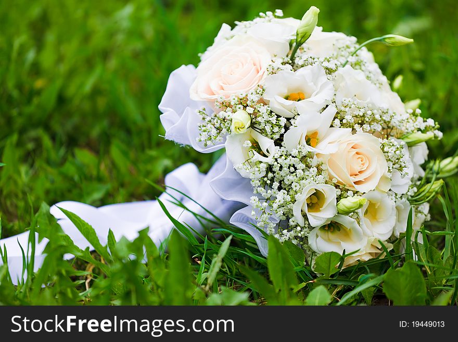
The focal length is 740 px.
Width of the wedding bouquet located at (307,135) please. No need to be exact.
Roughly 23 centimetres.
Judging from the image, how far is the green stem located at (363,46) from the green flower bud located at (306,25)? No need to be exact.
Roughly 7 centimetres.
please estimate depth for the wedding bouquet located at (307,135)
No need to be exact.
Roughly 60 centimetres.
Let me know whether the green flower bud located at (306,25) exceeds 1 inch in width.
No.
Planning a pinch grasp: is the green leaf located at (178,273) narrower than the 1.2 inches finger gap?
Yes.
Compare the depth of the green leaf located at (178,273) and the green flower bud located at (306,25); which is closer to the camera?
The green leaf.
